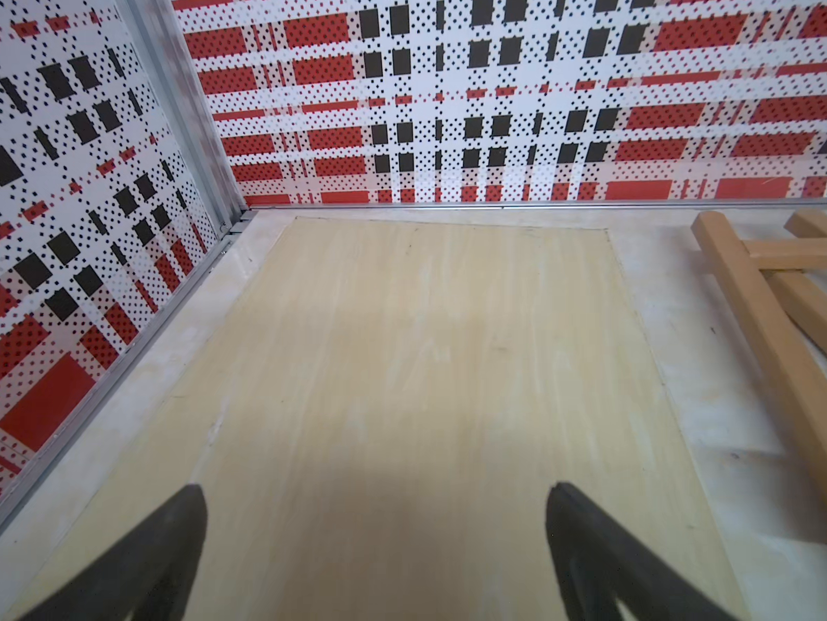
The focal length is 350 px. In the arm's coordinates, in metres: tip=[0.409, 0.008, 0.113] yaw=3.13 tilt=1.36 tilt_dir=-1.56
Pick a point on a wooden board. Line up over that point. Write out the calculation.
Wooden board: at (410, 349)
Where the gripper would land: (396, 599)
Offset right in the image ≈ 0.018 m
Offset up in the image ≈ 0.128 m
Image right, in the arm's axes = (cos(yaw), sin(yaw)) = (cos(3.13), sin(3.13)) = (-1.000, 0.012)
Image up, in the arm's axes = (-sin(yaw), cos(yaw)) = (-0.012, -1.000)
Move = offset right × image right + offset up × image up = 0.018 × (-1.000, 0.012) + 0.128 × (-0.012, -1.000) = (-0.020, -0.128) m
New position = tip + move = (0.409, 0.008) + (-0.020, -0.128) = (0.389, -0.120) m
Distance to move = √((-0.020)² + (-0.128)²) = 0.130 m
Lined up before moving (within 0.02 m)? 0.130 ≥ 0.02, so no
